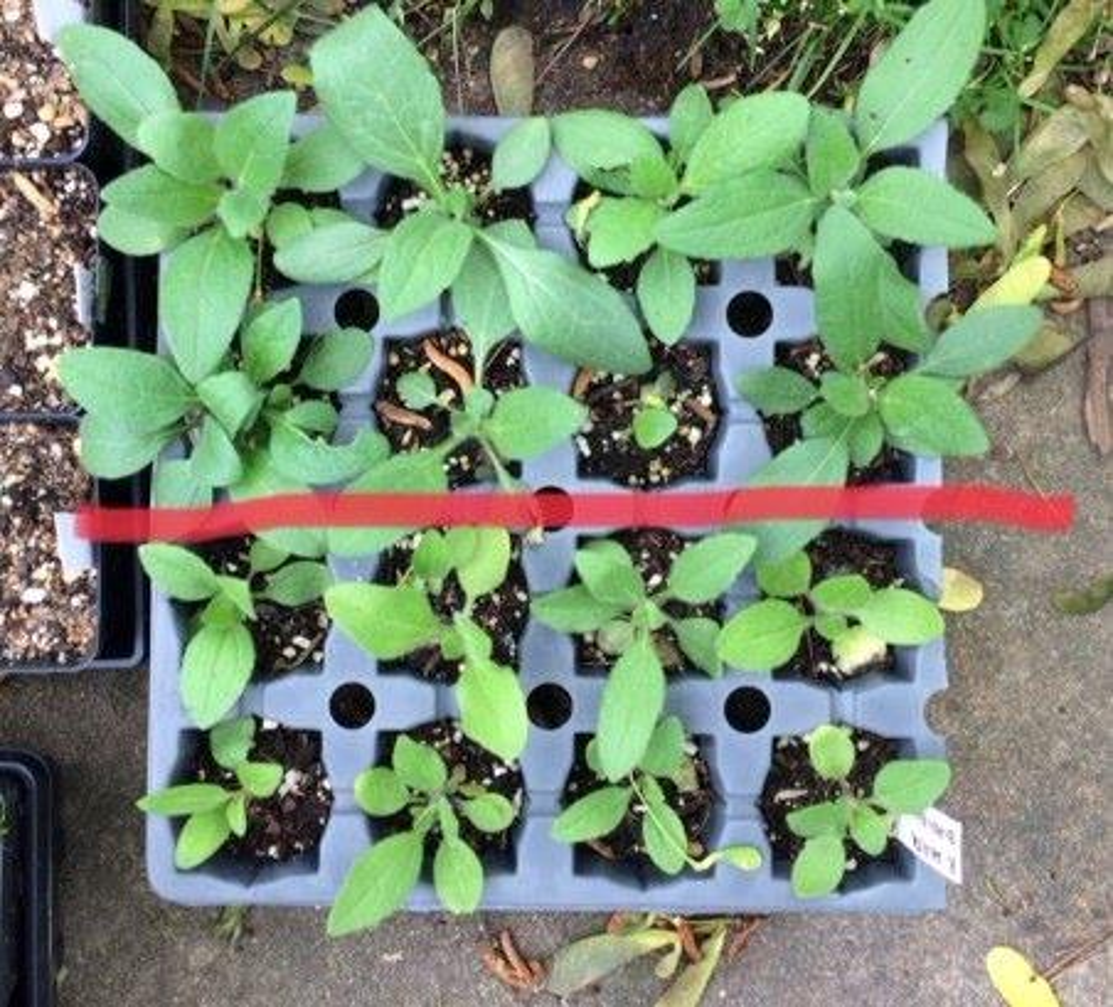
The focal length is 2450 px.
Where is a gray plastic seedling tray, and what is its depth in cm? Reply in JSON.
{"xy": [555, 658], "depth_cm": 80.3}
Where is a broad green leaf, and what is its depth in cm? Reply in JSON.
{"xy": [570, 311], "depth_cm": 77.5}
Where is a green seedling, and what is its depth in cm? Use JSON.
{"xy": [225, 409], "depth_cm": 76.9}
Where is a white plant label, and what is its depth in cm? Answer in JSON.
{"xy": [934, 840], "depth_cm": 78.3}
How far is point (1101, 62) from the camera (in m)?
0.887
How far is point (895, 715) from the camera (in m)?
0.805
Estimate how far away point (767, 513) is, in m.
0.783
